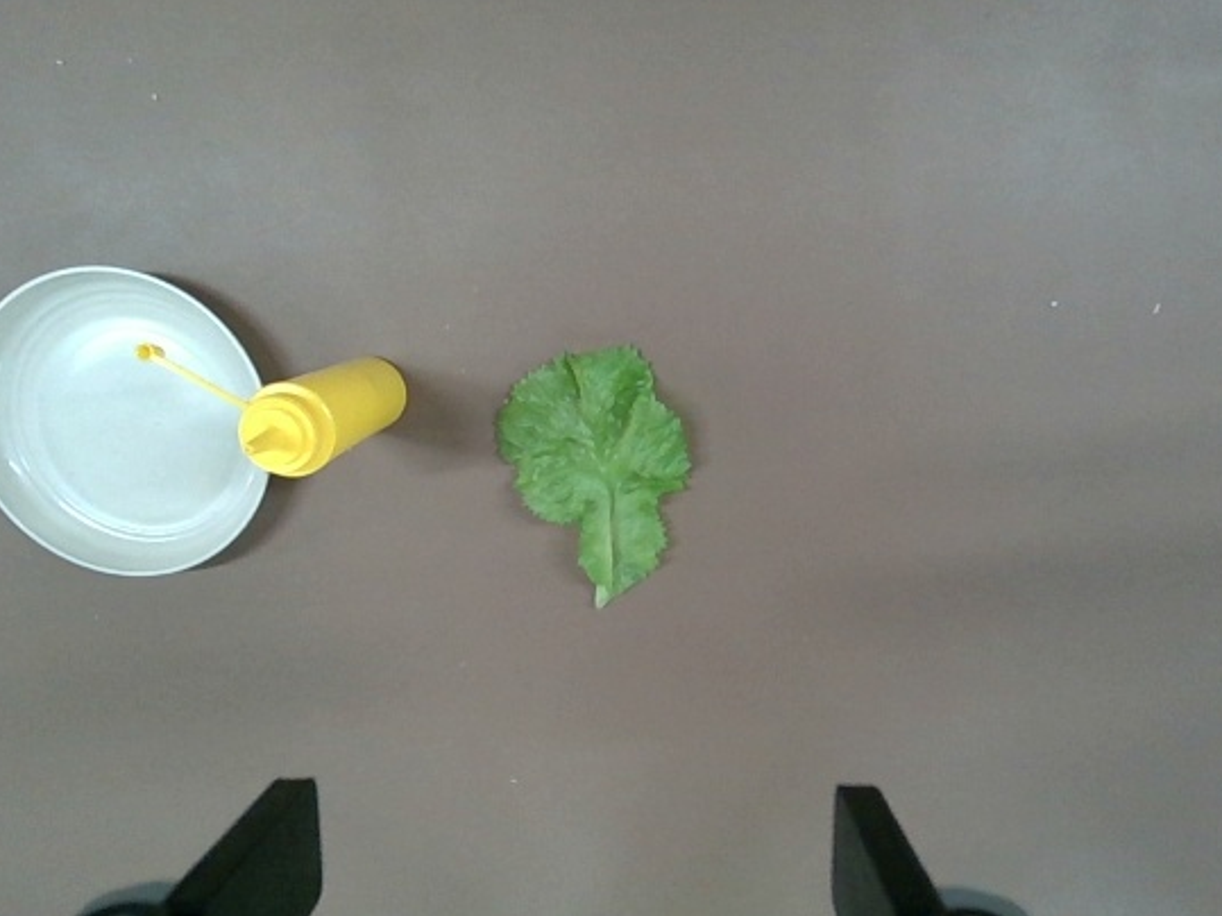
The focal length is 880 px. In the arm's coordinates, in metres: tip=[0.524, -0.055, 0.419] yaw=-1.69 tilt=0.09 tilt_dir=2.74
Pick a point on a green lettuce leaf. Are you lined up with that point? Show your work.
Green lettuce leaf: at (595, 447)
Spot straight below the gripper: (634, 453)
Gap right in the picture ≈ -0.026 m
Gap up in the picture ≈ 0.004 m
Picture right, in the arm's axes = (cos(yaw), sin(yaw)) = (cos(-1.69), sin(-1.69)) = (-0.119, -0.993)
Picture up, in the arm's axes = (-sin(yaw), cos(yaw)) = (0.993, -0.119)
Move = gap right × picture right + gap up × picture up = -0.026 × (-0.119, -0.993) + 0.004 × (0.993, -0.119) = (0.007, 0.025) m
Goal = tip + move = (0.524, -0.055) + (0.007, 0.025) = (0.531, -0.030) m
Length of the move = √(0.007² + 0.025²) = 0.026 m
Lined up (within 0.02 m)? 0.026 ≥ 0.02, so no
